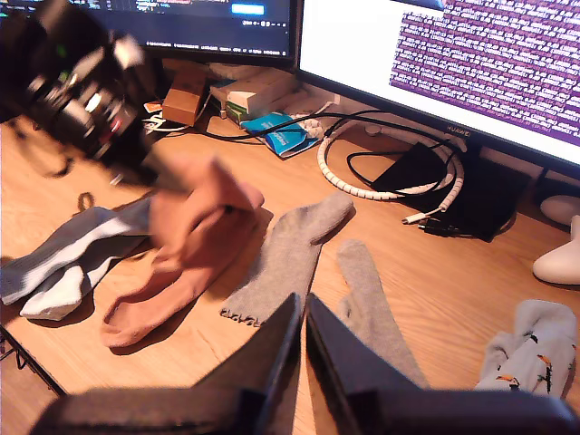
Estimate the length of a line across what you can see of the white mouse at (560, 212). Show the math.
Real size ≈ 3.8 cm
Edges: (560, 195), (560, 223)
Size in the image = 223 − 195 = 28 px
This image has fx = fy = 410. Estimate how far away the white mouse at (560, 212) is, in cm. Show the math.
Depth = focal length × real size ÷ size in the image = 410 × 3.8 ÷ 28 = 55.6 cm
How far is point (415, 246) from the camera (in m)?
0.53
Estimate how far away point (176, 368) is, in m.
0.40
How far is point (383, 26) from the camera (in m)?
0.53
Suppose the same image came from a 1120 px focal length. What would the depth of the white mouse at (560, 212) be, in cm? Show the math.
Depth = focal length × real size ÷ size in the image = 1120 × 3.8 ÷ 28 = 152.0 cm
